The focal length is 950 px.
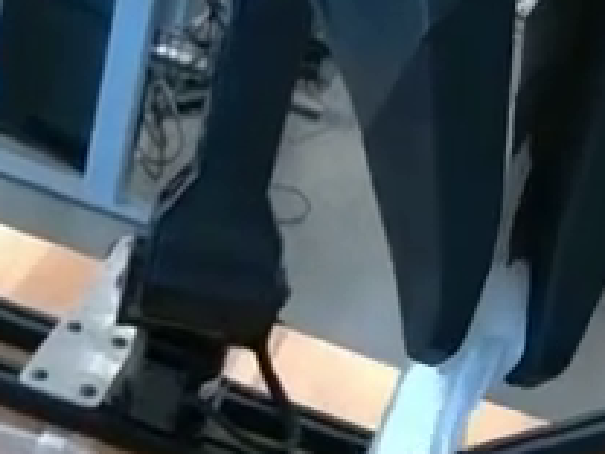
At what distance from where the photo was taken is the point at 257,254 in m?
0.499

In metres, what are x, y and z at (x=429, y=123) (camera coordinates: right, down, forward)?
(0.015, -0.012, 0.111)

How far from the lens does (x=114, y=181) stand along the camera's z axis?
7.382 ft

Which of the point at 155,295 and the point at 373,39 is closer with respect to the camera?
the point at 373,39

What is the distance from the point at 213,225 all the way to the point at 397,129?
37.9cm

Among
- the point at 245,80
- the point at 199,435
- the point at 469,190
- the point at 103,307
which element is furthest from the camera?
the point at 103,307

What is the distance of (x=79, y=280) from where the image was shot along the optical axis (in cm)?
68.8

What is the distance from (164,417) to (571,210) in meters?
0.466

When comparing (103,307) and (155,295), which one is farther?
(103,307)

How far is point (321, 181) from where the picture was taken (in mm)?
2771

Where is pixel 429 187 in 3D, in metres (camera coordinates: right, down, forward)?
(0.015, -0.004, 0.111)

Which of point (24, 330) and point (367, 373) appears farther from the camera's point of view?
point (367, 373)

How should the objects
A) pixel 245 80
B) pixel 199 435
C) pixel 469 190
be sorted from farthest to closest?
pixel 199 435 > pixel 245 80 > pixel 469 190

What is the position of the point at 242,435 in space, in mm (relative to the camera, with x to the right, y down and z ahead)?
(-36, 127, 566)

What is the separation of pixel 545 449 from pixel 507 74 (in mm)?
449

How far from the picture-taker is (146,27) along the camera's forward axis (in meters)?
2.061

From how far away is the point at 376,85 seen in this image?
0.411 ft

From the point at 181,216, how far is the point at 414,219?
38.4 centimetres

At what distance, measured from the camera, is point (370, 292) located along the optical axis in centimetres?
232.6

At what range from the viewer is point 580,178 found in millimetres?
112

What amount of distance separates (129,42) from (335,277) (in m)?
0.735

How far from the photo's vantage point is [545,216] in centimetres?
11.7

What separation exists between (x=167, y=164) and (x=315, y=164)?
0.528m
